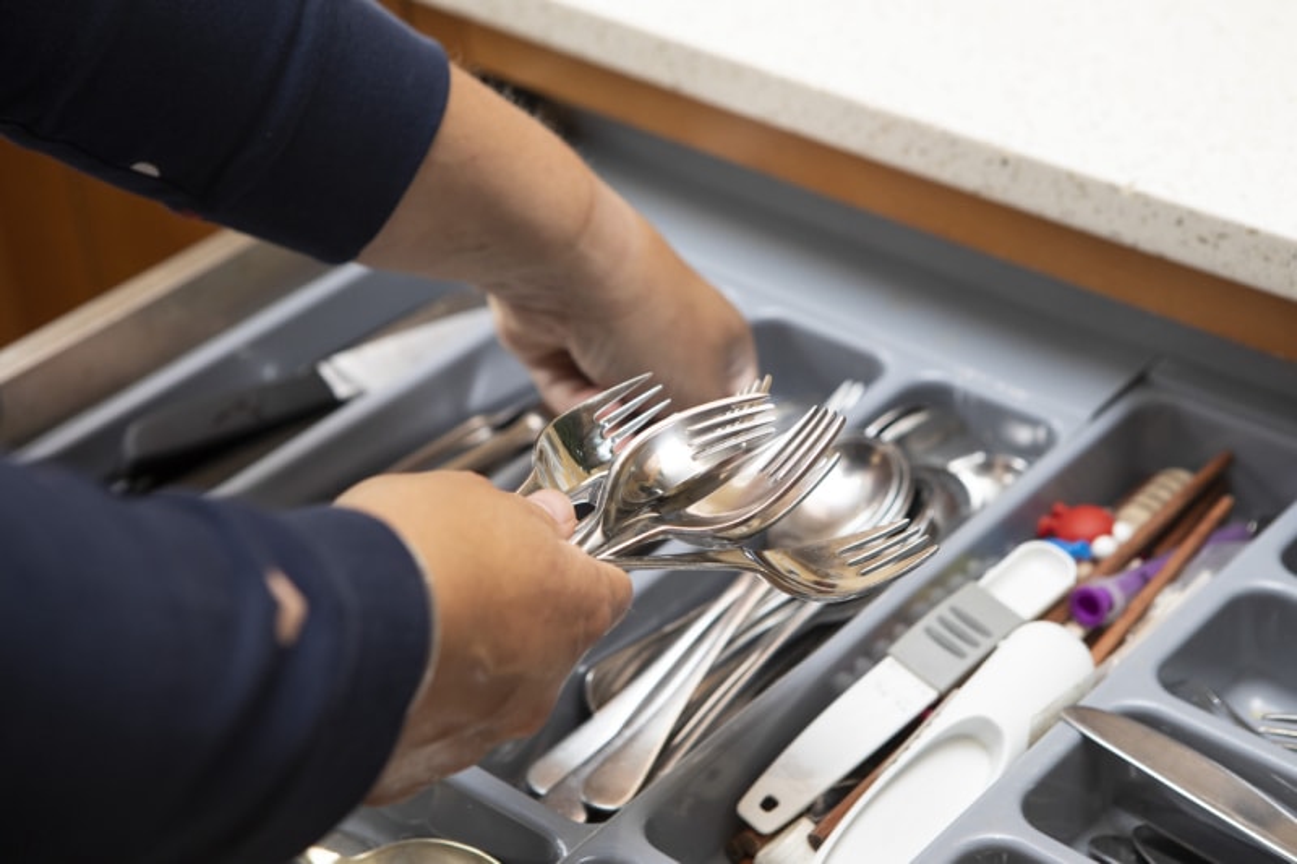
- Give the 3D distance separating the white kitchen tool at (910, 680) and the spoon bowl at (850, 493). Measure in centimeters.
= 9.8
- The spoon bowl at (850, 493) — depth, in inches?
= 38.2
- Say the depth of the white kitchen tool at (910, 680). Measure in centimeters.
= 89.7
